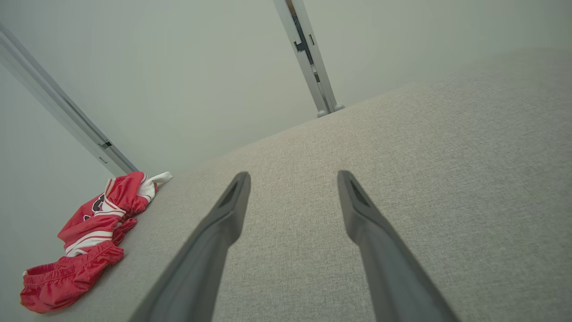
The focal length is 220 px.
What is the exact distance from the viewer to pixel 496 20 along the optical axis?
2.013 feet

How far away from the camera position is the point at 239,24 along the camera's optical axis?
0.73m

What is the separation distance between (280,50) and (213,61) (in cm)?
25.0

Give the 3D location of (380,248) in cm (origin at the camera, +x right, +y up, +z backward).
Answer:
(3.1, -2.8, -7.1)

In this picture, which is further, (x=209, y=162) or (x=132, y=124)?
(x=132, y=124)

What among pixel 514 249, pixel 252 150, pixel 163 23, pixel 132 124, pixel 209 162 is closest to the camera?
pixel 514 249

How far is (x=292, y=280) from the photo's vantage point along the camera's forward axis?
0.733ft

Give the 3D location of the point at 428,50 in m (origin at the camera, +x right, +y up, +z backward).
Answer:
(0.461, 0.354, -0.695)

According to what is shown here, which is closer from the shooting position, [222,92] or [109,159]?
[222,92]

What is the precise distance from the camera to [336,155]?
34.2 centimetres

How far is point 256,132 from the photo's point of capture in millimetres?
945

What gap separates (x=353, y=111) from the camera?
17.96 inches

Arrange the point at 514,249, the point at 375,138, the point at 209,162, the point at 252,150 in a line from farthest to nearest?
the point at 209,162
the point at 252,150
the point at 375,138
the point at 514,249

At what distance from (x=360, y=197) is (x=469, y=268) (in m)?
0.16

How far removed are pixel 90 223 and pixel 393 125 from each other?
58.2cm

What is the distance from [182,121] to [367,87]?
0.76m

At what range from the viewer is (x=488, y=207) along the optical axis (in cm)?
19.3

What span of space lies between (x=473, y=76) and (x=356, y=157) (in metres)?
0.27

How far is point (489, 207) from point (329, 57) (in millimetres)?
690

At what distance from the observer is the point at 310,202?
28.8 centimetres

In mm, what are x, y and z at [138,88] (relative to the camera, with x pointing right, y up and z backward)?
(-597, 291, -878)

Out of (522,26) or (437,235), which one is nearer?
(437,235)

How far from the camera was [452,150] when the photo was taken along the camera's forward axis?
0.26 metres
